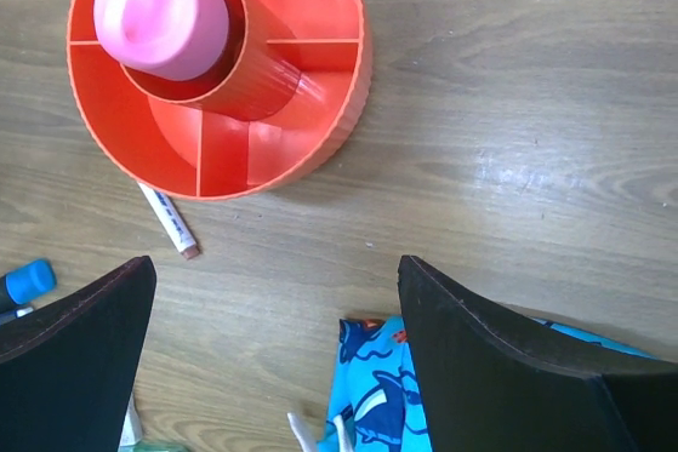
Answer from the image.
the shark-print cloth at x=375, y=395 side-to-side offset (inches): right by 2
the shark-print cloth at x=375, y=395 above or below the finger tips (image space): below
